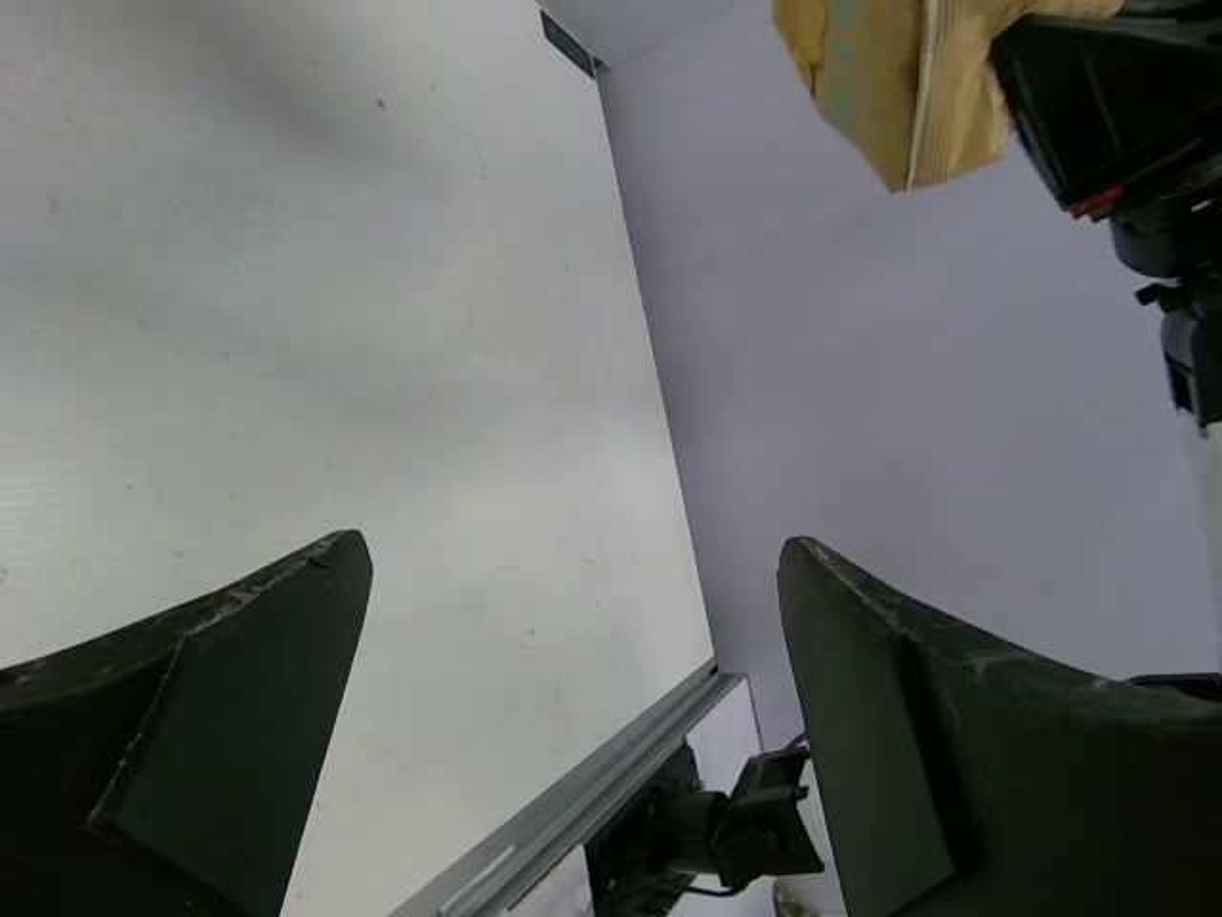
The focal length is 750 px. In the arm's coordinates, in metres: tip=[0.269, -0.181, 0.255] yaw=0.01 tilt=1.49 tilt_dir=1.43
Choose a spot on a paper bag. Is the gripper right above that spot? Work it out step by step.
Paper bag: at (898, 71)
Going straight down, the gripper lands: left of the image
Error right in the image: about 0.087 m
Error up in the image: about 0.208 m
Image right, in the arm's axes = (cos(yaw), sin(yaw)) = (cos(0.01), sin(0.01)) = (1.000, 0.010)
Image up, in the arm's axes = (-sin(yaw), cos(yaw)) = (-0.010, 1.000)
Move = error right * image right + error up * image up = 0.087 * (1.000, 0.010) + 0.208 * (-0.010, 1.000) = (0.085, 0.209) m
Target = tip + move = (0.269, -0.181) + (0.085, 0.209) = (0.354, 0.028) m
Distance to move = sqrt(0.085^2 + 0.209^2) = 0.226 m
Lined up (within 0.02 m)? 0.226 >= 0.02, so no
